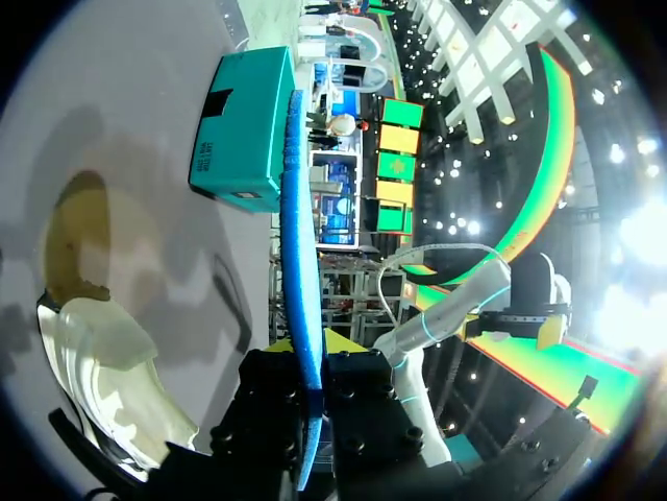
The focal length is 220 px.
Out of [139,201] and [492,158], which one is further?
[492,158]

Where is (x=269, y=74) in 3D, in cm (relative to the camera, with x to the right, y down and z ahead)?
(-10.1, -31.0, 28.9)

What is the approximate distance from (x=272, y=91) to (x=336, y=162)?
6.17m

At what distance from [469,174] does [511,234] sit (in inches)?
76.97

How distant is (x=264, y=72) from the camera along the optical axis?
289 mm

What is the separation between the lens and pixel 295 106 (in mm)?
72

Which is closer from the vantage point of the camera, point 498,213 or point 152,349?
point 152,349

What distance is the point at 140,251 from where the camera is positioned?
0.20 metres

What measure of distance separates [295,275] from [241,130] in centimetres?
33.2

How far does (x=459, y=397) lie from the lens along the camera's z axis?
372.8 cm

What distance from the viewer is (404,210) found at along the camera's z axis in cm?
268.3

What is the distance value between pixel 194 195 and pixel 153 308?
0.652ft

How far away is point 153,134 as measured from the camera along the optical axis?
0.620 ft

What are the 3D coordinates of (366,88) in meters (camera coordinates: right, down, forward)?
(1.025, -4.184, 4.526)

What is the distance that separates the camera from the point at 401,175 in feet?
19.55

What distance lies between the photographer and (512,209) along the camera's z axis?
10.907ft

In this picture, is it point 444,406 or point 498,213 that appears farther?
point 444,406

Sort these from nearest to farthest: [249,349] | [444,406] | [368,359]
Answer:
[368,359], [249,349], [444,406]

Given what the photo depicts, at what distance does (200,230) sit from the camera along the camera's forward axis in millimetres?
357

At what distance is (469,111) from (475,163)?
4.401 ft

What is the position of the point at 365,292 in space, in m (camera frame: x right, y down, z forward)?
(0.436, 0.480, 2.441)

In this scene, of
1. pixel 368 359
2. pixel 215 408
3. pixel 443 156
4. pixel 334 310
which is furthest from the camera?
pixel 443 156

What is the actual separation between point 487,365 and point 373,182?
5581 mm
